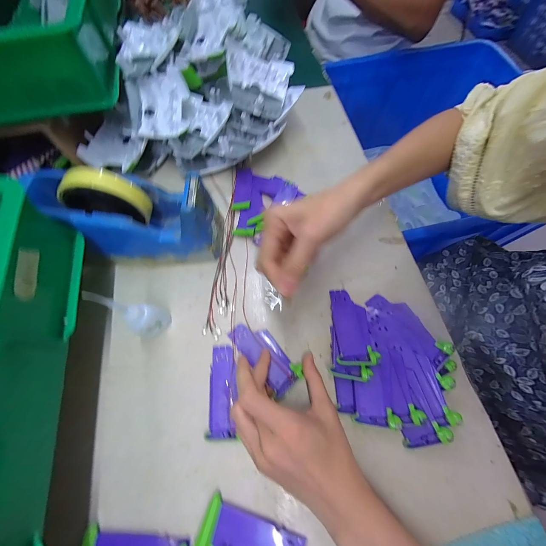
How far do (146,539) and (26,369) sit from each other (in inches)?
6.98

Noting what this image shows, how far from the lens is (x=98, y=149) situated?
0.354 metres

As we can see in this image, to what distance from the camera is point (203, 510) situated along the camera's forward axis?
0.707 ft

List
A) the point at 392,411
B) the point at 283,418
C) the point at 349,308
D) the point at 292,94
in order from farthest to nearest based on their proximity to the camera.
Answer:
the point at 292,94
the point at 349,308
the point at 392,411
the point at 283,418

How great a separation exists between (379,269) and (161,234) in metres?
0.274

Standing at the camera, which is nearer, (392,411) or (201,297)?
(392,411)

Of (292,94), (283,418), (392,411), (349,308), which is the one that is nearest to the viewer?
(283,418)

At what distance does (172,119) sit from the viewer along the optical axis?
344mm

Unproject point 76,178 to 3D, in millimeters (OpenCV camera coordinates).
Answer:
(-184, -89, 224)

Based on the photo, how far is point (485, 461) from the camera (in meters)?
0.229

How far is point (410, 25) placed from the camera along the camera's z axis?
515 mm

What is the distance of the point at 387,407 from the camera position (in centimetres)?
23.7

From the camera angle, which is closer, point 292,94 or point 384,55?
point 292,94

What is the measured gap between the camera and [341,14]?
0.572 metres

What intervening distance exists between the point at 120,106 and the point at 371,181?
0.351 meters

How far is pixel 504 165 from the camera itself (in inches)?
9.54

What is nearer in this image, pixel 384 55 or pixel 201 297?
pixel 201 297

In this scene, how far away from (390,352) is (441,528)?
14.7cm

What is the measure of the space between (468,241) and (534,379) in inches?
8.52

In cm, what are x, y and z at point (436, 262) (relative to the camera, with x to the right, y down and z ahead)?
(29.0, -1.9, 42.6)

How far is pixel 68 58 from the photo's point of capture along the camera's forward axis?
0.242 m

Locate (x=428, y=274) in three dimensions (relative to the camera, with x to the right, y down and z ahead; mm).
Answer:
(278, 3, 426)

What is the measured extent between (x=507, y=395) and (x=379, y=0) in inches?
28.17
